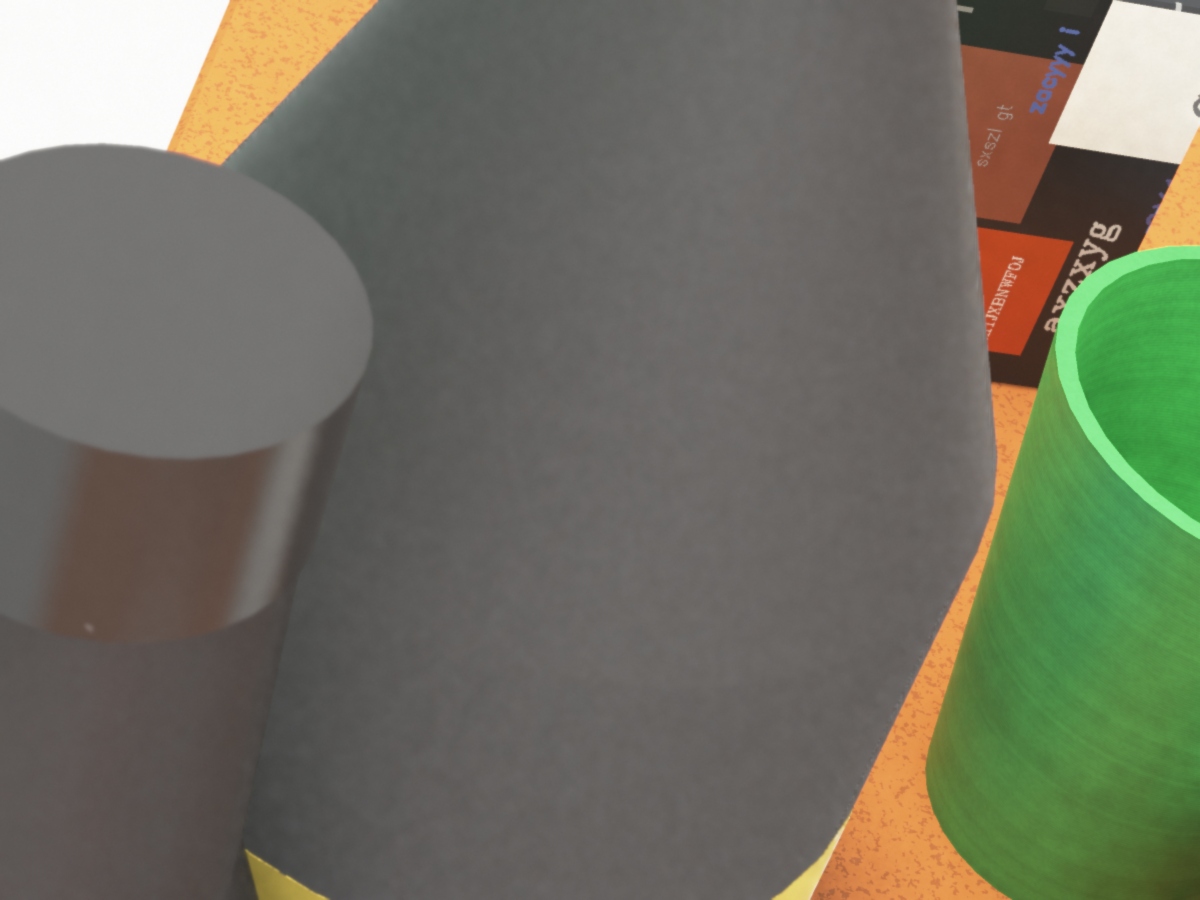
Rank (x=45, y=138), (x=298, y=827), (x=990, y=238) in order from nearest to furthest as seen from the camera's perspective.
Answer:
(x=298, y=827), (x=990, y=238), (x=45, y=138)

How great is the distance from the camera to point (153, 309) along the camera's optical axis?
0.208 meters

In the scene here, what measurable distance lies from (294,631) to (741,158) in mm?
55

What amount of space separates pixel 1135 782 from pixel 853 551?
0.227 meters

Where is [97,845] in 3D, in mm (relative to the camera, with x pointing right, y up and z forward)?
(-35, -27, 224)

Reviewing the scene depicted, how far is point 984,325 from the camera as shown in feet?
0.914

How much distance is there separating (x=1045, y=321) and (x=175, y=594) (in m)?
0.398

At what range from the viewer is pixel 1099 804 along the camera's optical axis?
48.5 centimetres

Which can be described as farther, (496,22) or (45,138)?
(45,138)

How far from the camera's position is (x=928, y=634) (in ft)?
0.916

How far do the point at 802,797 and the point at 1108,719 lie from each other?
199 mm

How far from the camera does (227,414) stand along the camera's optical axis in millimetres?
203

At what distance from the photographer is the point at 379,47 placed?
260mm

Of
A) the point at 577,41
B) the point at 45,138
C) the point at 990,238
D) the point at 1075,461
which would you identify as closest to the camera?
the point at 577,41

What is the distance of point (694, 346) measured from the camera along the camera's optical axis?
9.80 inches

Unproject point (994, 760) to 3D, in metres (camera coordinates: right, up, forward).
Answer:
(0.060, -0.047, 0.495)

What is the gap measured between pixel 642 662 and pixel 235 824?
3.9cm

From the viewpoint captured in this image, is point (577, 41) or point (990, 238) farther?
point (990, 238)

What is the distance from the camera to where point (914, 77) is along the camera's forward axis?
0.819 ft

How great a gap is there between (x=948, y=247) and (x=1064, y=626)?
215mm

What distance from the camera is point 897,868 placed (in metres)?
0.507

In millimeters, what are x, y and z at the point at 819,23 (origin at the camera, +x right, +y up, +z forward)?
(16, 32, 242)
